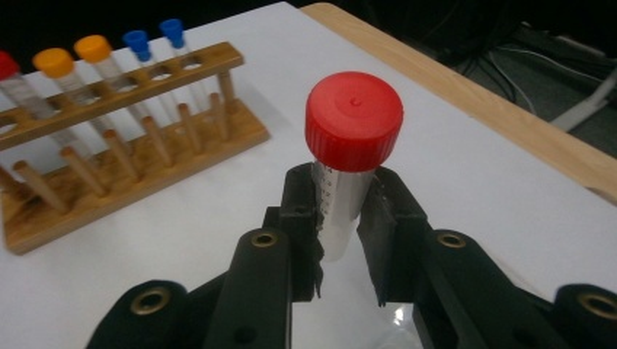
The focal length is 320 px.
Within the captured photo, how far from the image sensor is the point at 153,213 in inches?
11.20

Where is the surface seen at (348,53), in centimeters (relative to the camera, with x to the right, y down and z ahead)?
(6.0, -17.8, 46.5)

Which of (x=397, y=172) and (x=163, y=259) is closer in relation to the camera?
(x=163, y=259)

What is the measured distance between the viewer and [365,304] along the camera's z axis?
0.236 m

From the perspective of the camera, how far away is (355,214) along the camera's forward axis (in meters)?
0.091

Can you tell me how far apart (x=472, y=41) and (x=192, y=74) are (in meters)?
1.539

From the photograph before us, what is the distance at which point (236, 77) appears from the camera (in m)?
0.421

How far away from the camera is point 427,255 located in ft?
0.226

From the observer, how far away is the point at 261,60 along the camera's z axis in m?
0.448

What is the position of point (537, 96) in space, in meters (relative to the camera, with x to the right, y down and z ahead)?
(1.036, -0.349, 1.416)

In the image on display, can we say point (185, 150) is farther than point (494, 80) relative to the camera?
No

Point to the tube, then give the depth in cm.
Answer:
(354, 121), 5.2 cm

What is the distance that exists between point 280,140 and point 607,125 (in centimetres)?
160.1

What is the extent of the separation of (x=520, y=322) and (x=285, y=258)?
4.1cm

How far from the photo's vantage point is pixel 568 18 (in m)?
1.652

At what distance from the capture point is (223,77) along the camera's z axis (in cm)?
31.4

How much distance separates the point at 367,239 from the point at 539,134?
1.328ft
